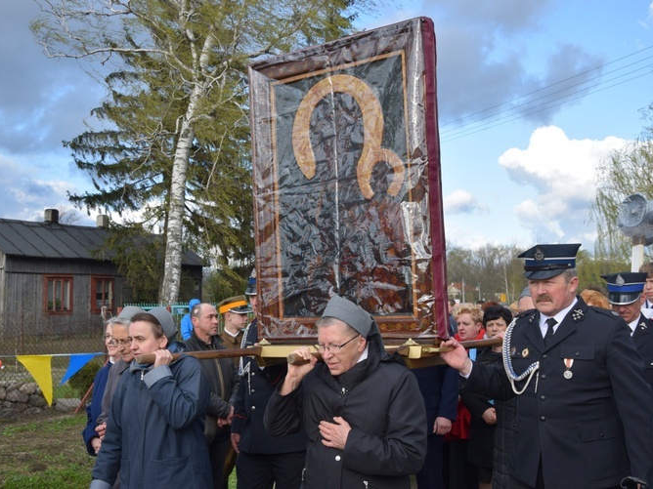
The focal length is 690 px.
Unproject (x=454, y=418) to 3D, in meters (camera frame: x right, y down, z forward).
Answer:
(0.97, 1.32, 5.25)

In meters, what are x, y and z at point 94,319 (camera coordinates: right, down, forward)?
(-9.50, 3.08, 28.09)

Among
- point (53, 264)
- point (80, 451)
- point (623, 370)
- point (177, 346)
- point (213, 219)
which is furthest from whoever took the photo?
point (53, 264)

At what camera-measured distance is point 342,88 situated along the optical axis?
153 inches

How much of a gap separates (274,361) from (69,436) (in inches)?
278

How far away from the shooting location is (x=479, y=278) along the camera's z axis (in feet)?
220

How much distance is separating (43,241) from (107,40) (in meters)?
11.1

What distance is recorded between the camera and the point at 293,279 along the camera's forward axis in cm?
402

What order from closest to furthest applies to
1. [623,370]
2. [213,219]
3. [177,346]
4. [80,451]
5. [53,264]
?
[623,370] → [177,346] → [80,451] → [213,219] → [53,264]

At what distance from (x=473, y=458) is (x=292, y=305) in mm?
2296

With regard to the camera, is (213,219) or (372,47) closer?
(372,47)

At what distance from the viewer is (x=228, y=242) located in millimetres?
22924

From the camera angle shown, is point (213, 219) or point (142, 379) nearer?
point (142, 379)

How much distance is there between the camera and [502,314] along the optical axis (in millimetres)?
5521

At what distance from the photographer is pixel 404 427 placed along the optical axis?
321 centimetres

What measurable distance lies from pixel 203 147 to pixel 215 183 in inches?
81.7

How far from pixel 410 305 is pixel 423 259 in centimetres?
26

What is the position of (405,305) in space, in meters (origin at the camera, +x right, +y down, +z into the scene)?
(0.42, 0.32, 3.68)

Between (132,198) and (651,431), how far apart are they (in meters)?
24.3

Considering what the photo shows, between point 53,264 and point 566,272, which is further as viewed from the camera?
point 53,264

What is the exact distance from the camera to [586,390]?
3.48m

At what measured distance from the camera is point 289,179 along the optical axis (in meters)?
4.05

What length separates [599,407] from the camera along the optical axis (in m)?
3.48
